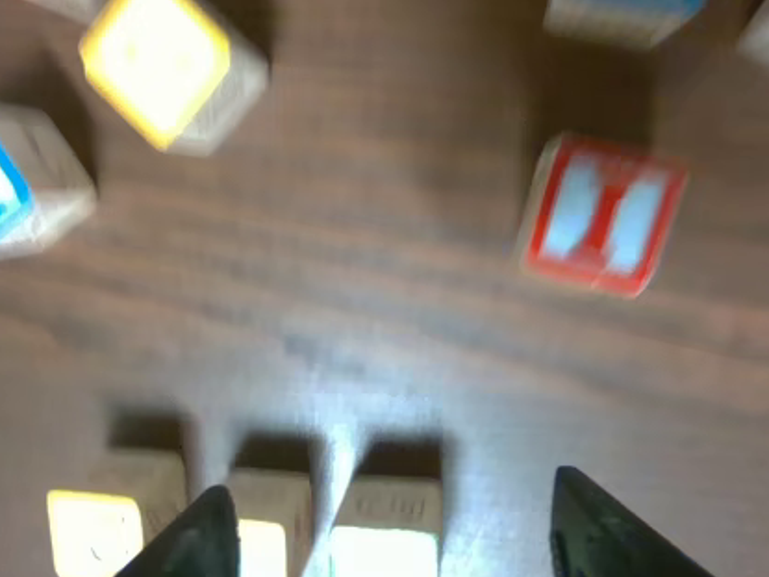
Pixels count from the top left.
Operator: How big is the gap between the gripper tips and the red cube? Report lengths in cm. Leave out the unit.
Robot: 9.0
